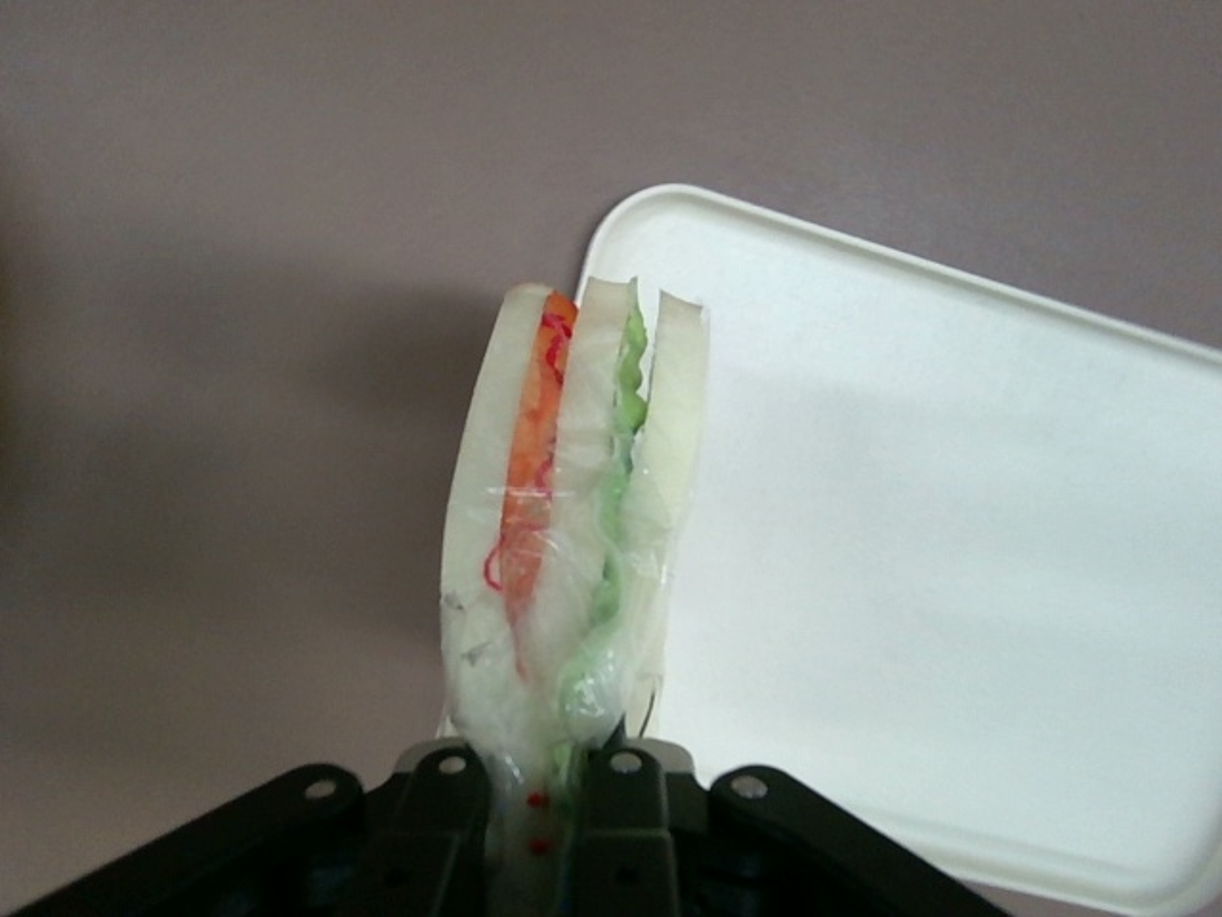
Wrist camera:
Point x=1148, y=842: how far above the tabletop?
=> Its height is 0.0 centimetres.
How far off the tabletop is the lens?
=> It's 30.8 centimetres up.
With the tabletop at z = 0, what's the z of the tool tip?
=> I'd estimate 16.1 centimetres.
